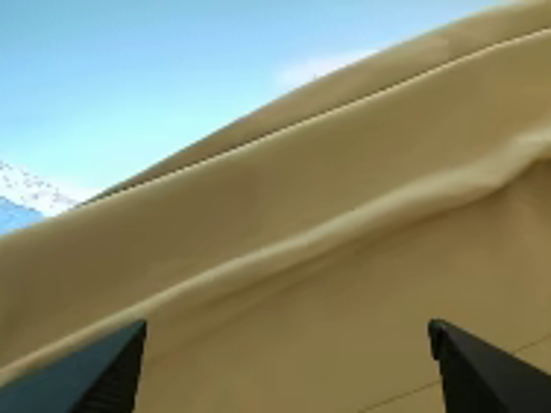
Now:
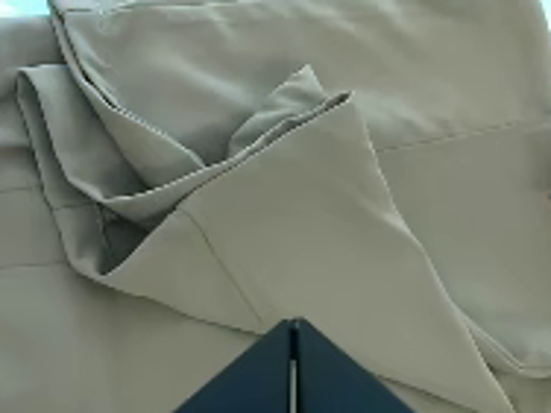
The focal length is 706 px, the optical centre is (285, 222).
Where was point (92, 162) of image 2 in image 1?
out of view
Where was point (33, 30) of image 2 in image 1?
out of view
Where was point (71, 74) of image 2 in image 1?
out of view
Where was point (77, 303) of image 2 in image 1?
out of view
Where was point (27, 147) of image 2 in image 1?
out of view
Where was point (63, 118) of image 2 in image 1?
out of view
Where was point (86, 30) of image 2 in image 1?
out of view
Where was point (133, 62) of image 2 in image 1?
out of view
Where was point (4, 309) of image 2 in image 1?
out of view
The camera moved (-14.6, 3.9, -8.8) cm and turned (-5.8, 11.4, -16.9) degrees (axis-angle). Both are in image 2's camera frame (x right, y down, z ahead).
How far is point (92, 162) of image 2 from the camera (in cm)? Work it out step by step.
Match in image 1: out of view, so can't triangulate
Depth ≈ 36.6 cm
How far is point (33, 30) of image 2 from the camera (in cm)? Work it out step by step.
Match in image 1: out of view, so can't triangulate
Depth ≈ 37.2 cm
